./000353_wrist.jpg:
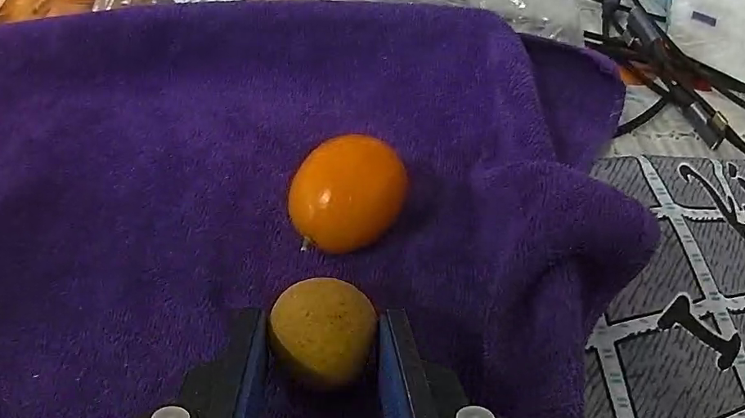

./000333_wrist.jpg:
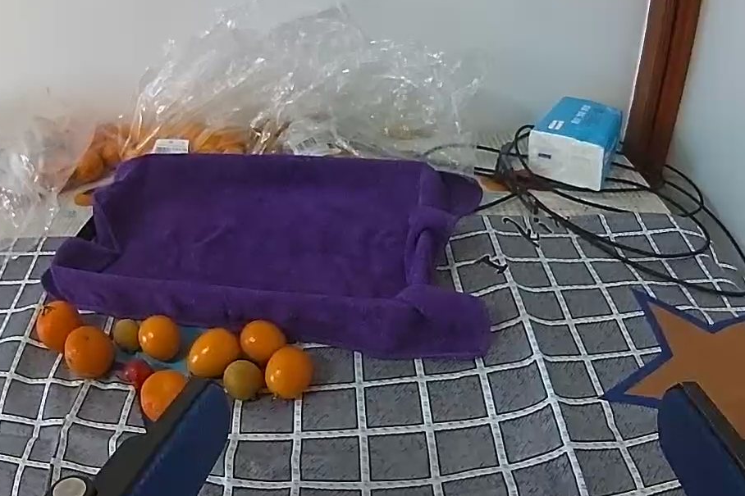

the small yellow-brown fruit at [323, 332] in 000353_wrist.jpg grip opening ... 0.025 meters
